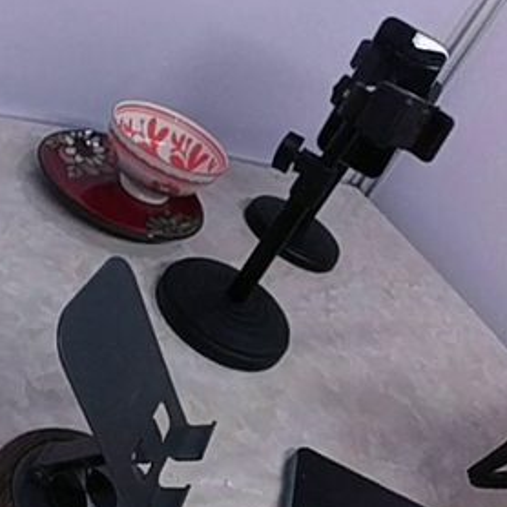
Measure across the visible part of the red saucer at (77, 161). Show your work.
Actual span ≈ 15.3 cm
Edges: (42, 140), (183, 238)
Apparent span = √((183 − 42)² + (238 − 140)²) = 172 px
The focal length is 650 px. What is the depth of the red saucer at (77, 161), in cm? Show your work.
Distance = focal length × actual span ÷ apparent span = 650 × 15.3 ÷ 172 = 57.8 cm
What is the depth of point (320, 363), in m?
0.526
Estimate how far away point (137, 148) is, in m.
0.513
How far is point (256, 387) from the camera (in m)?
0.459
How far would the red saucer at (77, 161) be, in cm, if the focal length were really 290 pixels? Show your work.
Distance = focal length × actual span ÷ apparent span = 290 × 15.3 ÷ 172 = 25.8 cm
